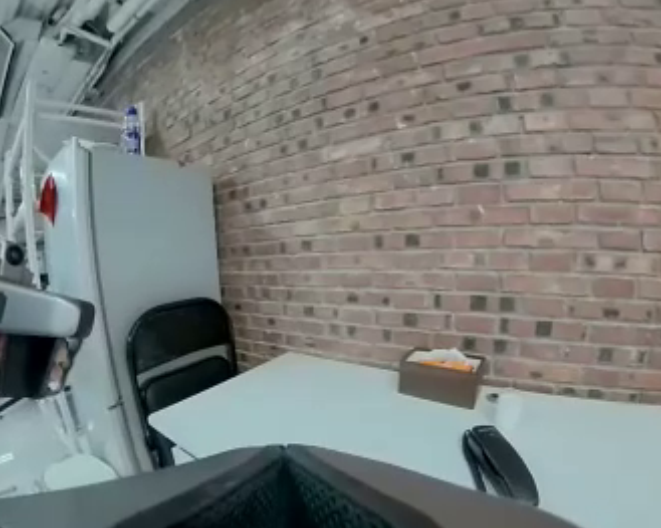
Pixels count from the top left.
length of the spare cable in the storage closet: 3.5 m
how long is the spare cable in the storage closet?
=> the spare cable is 3.5 m long.
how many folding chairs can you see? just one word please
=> one
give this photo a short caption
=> white table against a brick wall
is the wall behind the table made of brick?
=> yes, the wall behind the table is brick.
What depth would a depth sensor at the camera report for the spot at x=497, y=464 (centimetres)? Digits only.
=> 40
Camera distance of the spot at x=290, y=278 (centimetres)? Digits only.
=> 112
